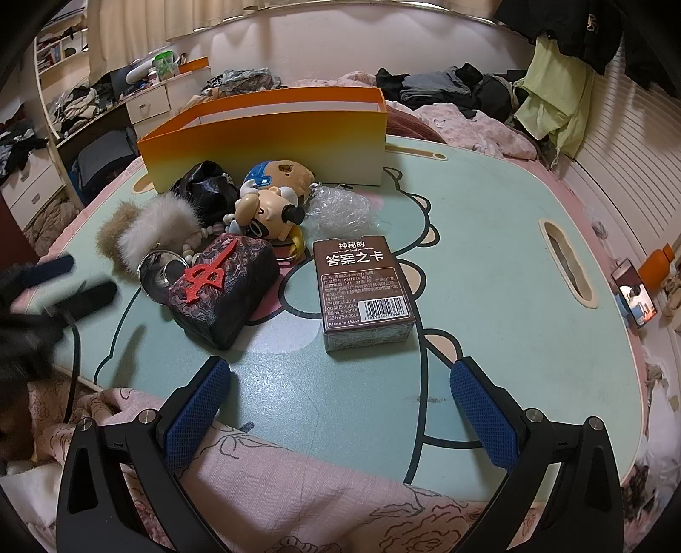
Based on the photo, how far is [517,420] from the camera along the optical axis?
0.192ft

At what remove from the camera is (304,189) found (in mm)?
170

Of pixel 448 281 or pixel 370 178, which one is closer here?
pixel 448 281

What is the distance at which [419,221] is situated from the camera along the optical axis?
0.593 ft

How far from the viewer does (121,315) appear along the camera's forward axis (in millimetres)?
129

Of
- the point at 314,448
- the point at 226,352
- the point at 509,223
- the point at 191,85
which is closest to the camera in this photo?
the point at 314,448

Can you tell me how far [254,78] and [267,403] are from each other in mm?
1531

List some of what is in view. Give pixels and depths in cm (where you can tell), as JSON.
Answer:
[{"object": "brown card box", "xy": [362, 289], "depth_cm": 11.7}, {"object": "pale green worktop", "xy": [489, 238], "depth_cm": 17.1}, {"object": "tan pompom", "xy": [111, 233]}, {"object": "black pouch", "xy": [207, 186], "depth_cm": 14.6}, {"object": "red charm", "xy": [210, 275], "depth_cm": 11.3}, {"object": "cartoon figurine", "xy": [269, 211], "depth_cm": 14.0}]

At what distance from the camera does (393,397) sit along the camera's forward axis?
0.10 metres

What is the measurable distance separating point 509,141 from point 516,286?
90.2 cm

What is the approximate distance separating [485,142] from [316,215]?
2.363ft

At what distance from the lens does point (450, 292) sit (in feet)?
0.46

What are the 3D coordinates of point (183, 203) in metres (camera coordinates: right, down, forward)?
(-0.094, -0.050, 0.133)

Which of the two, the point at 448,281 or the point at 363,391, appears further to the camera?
the point at 448,281

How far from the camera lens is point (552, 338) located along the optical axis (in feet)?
0.39

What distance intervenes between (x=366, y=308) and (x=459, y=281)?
0.232 ft

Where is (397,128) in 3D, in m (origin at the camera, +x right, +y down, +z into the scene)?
(0.080, -0.212, 0.303)

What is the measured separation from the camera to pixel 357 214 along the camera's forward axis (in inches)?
5.64
